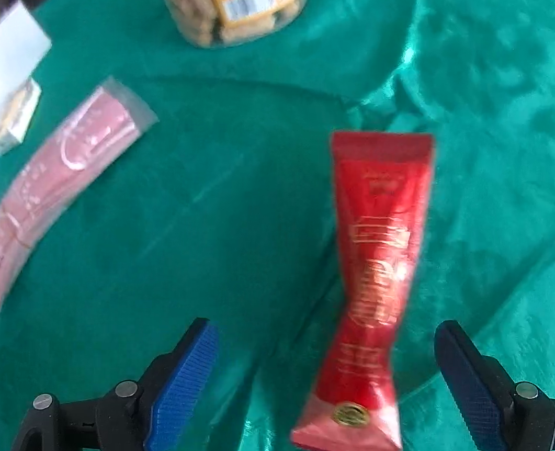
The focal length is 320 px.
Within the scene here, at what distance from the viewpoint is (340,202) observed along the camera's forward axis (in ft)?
0.390

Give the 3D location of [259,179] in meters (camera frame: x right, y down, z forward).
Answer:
(-0.009, -0.023, 0.161)

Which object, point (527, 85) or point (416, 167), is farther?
point (527, 85)

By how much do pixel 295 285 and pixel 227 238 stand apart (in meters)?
0.041

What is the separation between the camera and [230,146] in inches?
6.81

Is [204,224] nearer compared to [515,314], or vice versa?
[515,314]

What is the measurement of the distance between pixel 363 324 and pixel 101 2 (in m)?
0.518

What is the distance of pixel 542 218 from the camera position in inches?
4.71

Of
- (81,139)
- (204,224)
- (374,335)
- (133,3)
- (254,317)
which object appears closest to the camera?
(374,335)

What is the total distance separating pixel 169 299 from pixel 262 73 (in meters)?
0.143

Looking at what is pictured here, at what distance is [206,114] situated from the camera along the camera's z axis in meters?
0.186

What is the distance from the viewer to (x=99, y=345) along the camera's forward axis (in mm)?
153

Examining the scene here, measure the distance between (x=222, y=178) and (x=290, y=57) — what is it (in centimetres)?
9.3

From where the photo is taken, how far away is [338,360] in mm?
103

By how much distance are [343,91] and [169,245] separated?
0.413ft

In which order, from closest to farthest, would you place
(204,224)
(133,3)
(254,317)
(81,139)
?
(254,317), (204,224), (81,139), (133,3)

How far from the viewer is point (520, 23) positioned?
0.542ft

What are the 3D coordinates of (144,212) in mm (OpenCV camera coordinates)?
(-76, -8, 173)

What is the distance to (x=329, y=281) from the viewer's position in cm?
13.6

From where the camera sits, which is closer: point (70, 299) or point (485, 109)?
point (485, 109)

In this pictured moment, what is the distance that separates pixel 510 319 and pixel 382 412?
0.234ft

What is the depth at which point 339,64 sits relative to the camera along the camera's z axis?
178 mm

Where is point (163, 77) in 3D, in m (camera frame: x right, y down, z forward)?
(-0.087, -0.109, 0.213)
